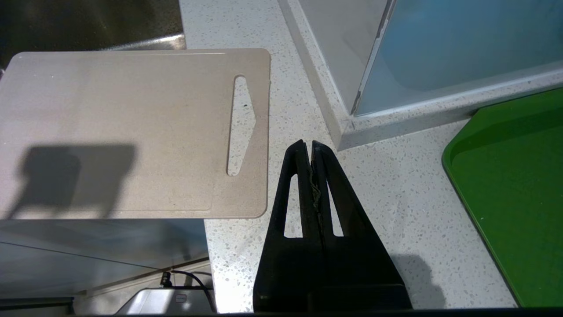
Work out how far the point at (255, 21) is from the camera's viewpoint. Close to 45.2 cm.
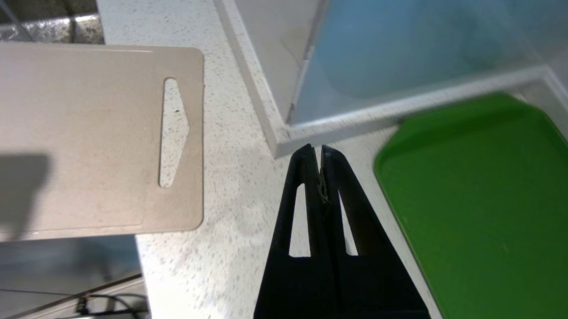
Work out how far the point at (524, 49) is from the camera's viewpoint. Close to 40.7 cm.
